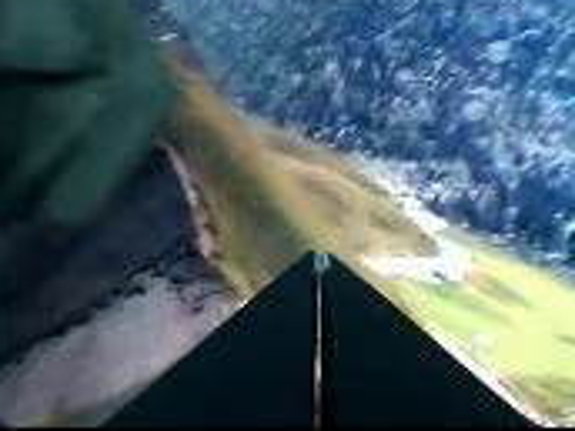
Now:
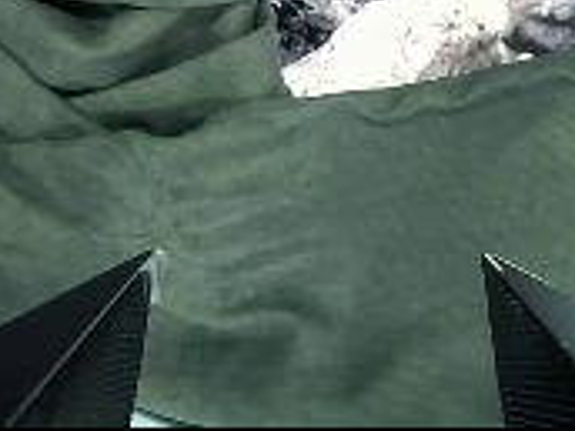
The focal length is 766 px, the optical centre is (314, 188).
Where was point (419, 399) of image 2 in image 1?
out of view
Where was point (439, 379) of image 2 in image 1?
out of view
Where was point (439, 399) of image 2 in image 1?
out of view
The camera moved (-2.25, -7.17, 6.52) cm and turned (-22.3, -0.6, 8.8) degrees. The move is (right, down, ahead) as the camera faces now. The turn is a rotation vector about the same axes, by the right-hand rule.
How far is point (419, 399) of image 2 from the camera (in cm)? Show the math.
Same point in image 1: out of view, so can't triangulate
Estimated depth ≈ 36.0 cm
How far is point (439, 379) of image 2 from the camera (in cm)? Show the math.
Same point in image 1: out of view, so can't triangulate
Estimated depth ≈ 35.9 cm
